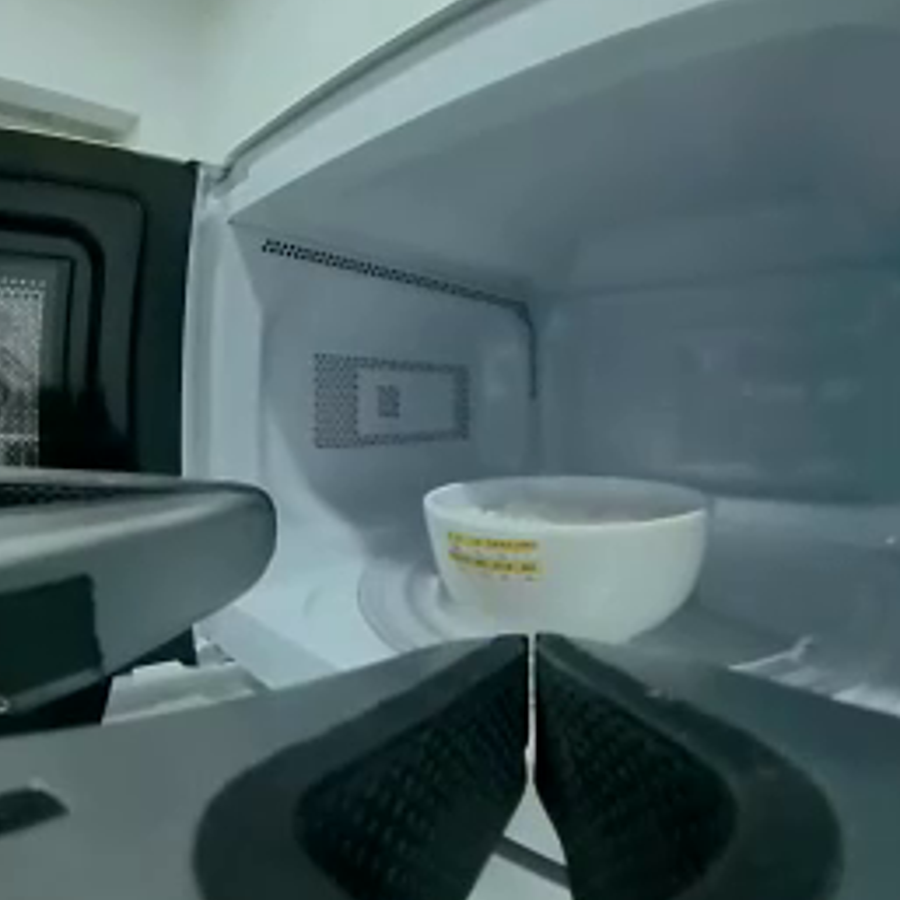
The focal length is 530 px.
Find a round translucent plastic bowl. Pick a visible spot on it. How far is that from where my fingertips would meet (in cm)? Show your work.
Where the fingertips would meet: at (498, 634), depth ≈ 10.7 cm
Round translucent plastic bowl: at (569, 558), depth ≈ 13.2 cm
Ahead = object depth − fingertip depth = 13.2 − 10.7 = 2.5 cm
Right of the fingertips ≈ 1.7 cm
Down from the fingertips ≈ -0.9 cm
Straight-line distance = √(ahead² + right² + down²) = √(2.5² + 1.7² + (-0.9)²) = 3.2 cm
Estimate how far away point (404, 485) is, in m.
0.337
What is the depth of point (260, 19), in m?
1.517
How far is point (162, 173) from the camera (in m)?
0.201
